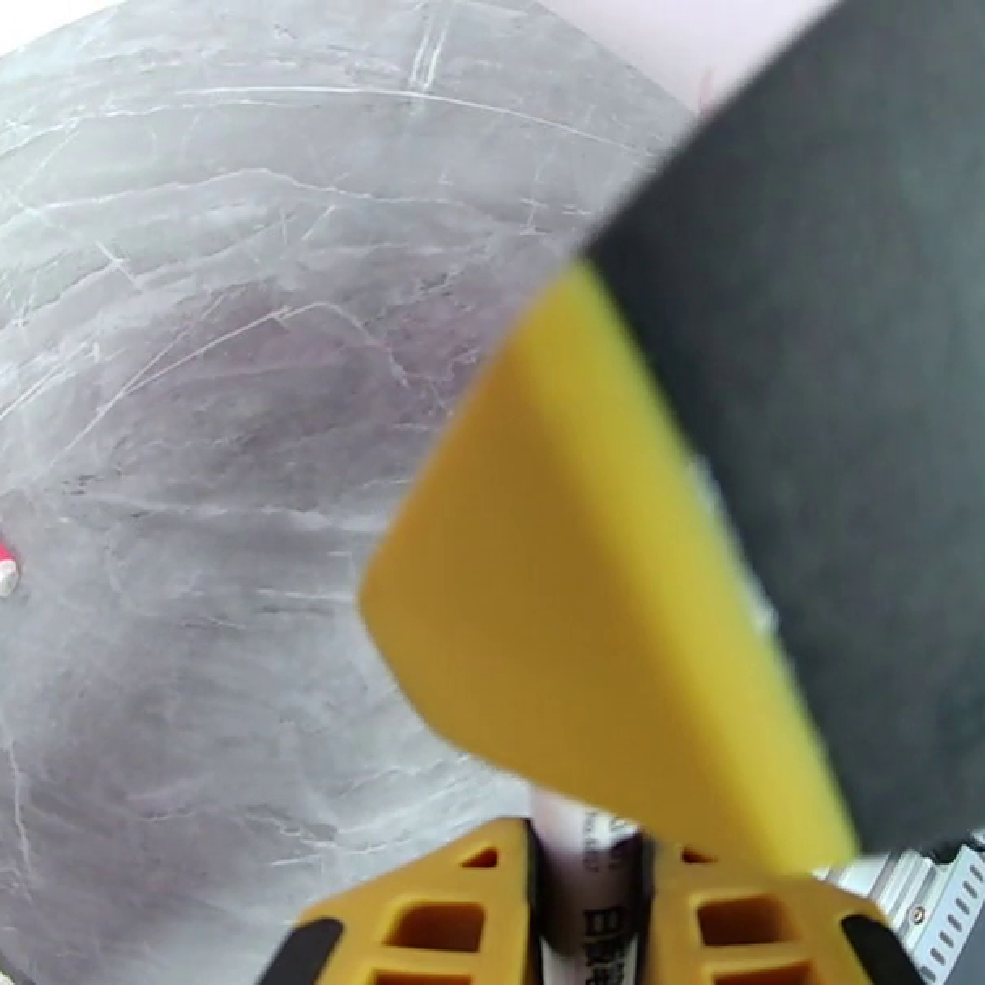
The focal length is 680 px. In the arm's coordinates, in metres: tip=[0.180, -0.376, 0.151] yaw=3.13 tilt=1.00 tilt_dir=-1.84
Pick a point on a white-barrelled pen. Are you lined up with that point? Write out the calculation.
White-barrelled pen: at (585, 885)
Spot straight below the gripper: (612, 844)
Gap right in the picture ≈ -0.007 m
Gap up in the picture ≈ -0.005 m
Picture right, in the arm's axes = (cos(yaw), sin(yaw)) = (cos(3.13), sin(3.13)) = (-1.000, 0.012)
Picture up, in the arm's axes = (-sin(yaw), cos(yaw)) = (-0.012, -1.000)
Move = gap right × picture right + gap up × picture up = -0.007 × (-1.000, 0.012) + (-0.005) × (-0.012, -1.000) = (0.007, 0.005) m
Goal = tip + move = (0.180, -0.376) + (0.007, 0.005) = (0.187, -0.371) m
Length of the move = √(0.007² + 0.005²) = 0.009 m
Lined up (within 0.02 m)? 0.009 < 0.02, so yes
